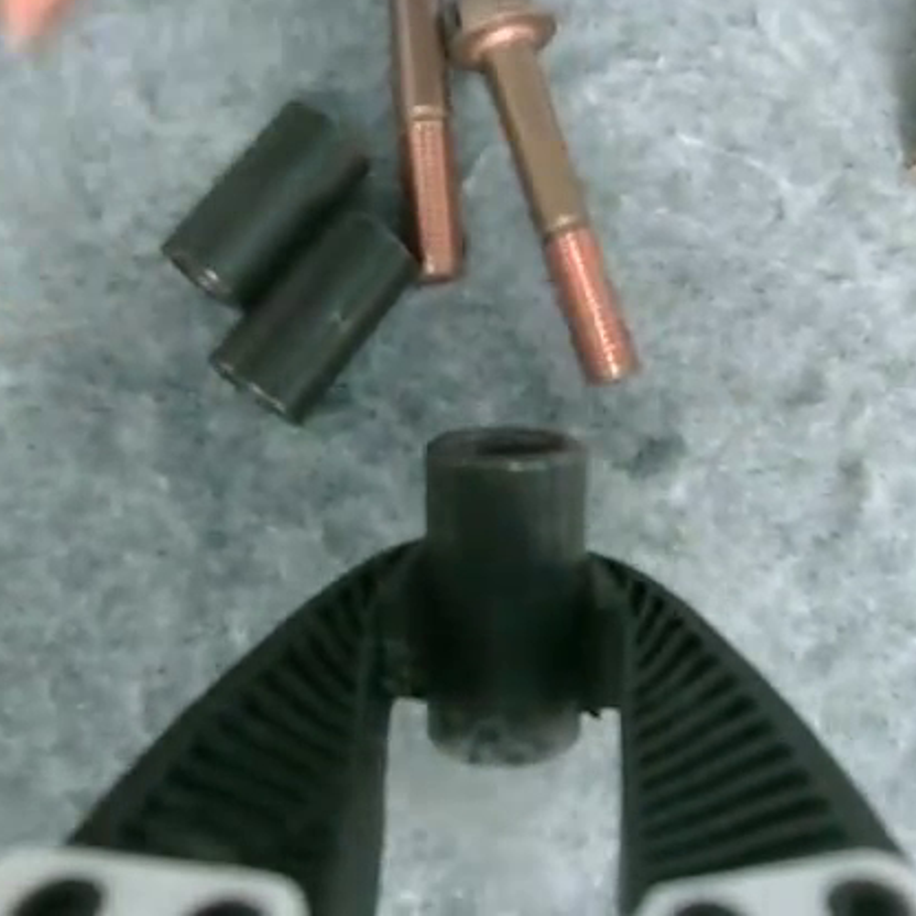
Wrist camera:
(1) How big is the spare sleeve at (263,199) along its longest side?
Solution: I'd put the spare sleeve at (263,199) at 3.6 centimetres.
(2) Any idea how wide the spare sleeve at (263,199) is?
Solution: About 1.7 centimetres, judging by the image.
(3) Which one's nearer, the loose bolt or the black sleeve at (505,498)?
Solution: The black sleeve is the nearer one.
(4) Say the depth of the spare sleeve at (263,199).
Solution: It's about 16.2 centimetres away.
